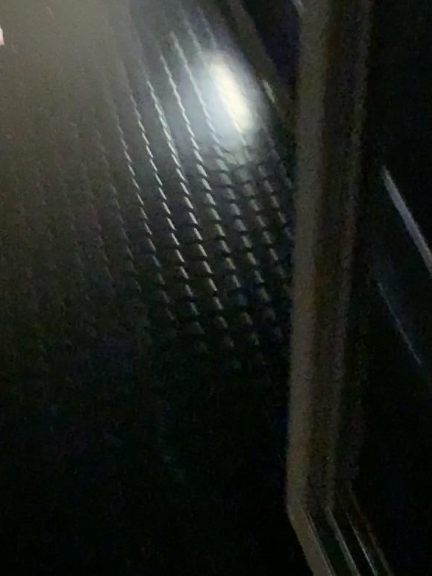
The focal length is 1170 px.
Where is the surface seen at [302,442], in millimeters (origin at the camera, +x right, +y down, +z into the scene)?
(80, 143, 1126)

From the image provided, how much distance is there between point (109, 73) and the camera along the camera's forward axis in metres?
1.98

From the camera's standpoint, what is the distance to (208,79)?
1959 millimetres

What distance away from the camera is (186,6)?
211cm

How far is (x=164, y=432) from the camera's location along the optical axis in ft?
4.78

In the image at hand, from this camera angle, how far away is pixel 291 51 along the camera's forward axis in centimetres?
176

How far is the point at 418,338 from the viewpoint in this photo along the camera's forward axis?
839mm

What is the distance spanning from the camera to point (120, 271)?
1644 millimetres

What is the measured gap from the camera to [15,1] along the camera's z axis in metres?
2.14

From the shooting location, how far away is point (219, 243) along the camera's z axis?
1.67 m
